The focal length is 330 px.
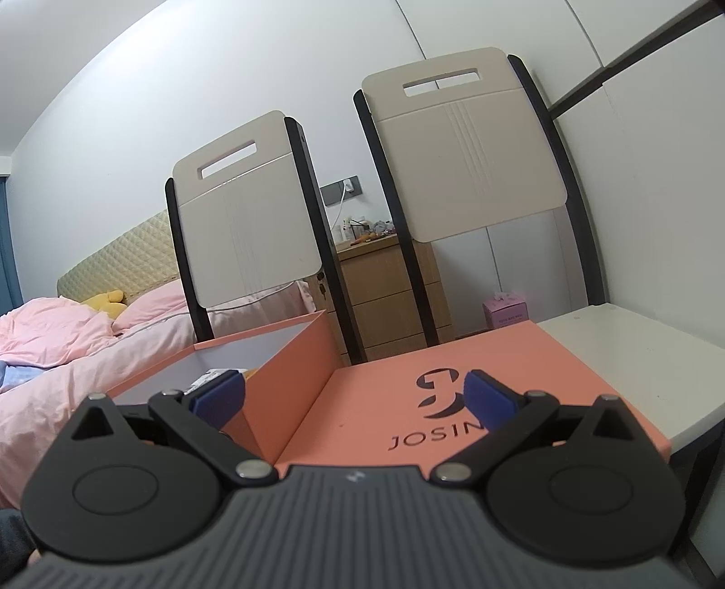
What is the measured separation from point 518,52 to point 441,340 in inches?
33.53

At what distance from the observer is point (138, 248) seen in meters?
1.51

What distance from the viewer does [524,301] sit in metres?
1.10

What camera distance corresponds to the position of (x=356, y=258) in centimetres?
103.5

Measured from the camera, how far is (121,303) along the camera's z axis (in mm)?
1548

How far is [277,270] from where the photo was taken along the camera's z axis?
618 mm

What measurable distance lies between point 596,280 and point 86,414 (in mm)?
652

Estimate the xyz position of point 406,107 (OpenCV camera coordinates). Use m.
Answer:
(0.095, -0.331, 0.537)

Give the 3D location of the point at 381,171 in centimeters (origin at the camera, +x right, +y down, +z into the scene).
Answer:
(4.9, -20.6, 55.3)

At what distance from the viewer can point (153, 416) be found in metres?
0.07

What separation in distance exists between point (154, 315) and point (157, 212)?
0.76 meters

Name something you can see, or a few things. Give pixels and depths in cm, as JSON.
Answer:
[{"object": "white table", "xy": [635, 362], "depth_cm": 27.8}, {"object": "lid", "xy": [453, 385], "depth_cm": 33.1}, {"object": "wooden dresser", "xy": [389, 290], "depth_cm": 104.4}, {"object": "open box", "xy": [281, 362], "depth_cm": 35.1}]

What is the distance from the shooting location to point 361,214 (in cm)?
143.0

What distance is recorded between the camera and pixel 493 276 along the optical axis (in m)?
1.41

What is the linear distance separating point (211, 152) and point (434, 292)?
0.74 metres

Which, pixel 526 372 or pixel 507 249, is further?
pixel 507 249

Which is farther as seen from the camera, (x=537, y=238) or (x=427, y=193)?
(x=537, y=238)
